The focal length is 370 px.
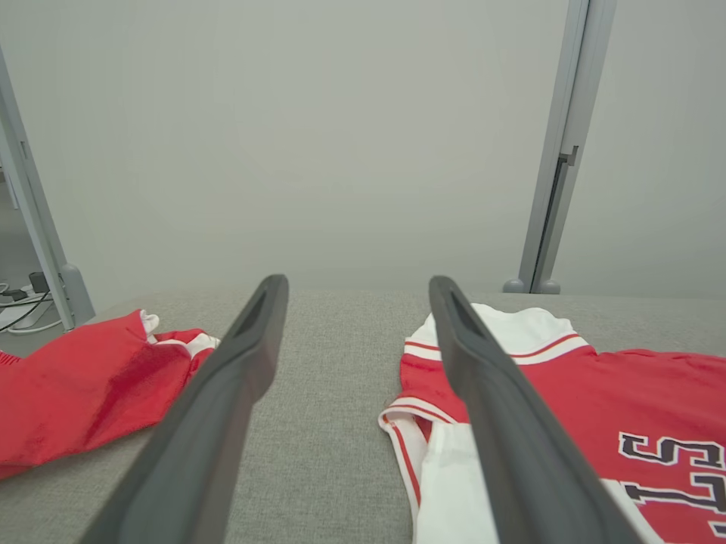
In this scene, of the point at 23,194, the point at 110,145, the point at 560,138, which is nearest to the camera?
the point at 560,138

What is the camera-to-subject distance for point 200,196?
728 millimetres

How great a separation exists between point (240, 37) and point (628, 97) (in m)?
0.65

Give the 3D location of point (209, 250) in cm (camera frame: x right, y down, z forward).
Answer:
(-32.3, -4.4, 78.1)

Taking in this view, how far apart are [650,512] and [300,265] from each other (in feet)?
2.17

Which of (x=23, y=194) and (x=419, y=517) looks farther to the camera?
(x=23, y=194)

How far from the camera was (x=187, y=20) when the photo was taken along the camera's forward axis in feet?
1.94

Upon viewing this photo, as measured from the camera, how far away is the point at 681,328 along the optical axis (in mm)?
371

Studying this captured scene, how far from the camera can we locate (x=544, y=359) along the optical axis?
0.31 metres

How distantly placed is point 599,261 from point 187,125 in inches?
32.39

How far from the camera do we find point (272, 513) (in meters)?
0.21

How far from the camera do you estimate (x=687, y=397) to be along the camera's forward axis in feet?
0.89

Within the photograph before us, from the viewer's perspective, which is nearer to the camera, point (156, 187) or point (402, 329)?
point (402, 329)

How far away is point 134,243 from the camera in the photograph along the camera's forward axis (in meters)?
0.79

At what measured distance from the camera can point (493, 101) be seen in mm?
601

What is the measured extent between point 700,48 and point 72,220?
1.20 meters

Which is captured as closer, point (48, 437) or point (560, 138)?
point (48, 437)

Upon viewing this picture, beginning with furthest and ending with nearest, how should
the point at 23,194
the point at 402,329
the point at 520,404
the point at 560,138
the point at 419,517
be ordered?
the point at 23,194 > the point at 560,138 > the point at 402,329 > the point at 419,517 > the point at 520,404

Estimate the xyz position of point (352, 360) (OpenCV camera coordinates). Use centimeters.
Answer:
(-0.9, 7.9, 33.1)

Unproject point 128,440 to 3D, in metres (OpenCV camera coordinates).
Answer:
(-0.164, 0.119, 0.260)

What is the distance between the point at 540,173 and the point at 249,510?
656mm

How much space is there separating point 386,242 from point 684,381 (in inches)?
20.25

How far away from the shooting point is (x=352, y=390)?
29.7cm
